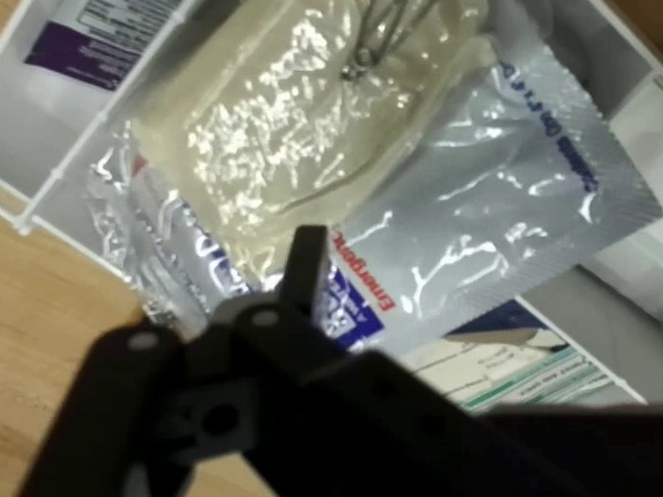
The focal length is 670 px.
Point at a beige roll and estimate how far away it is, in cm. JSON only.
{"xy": [297, 85], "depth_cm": 16.6}
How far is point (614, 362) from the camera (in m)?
0.211
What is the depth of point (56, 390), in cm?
32.1
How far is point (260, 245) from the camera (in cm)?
18.3
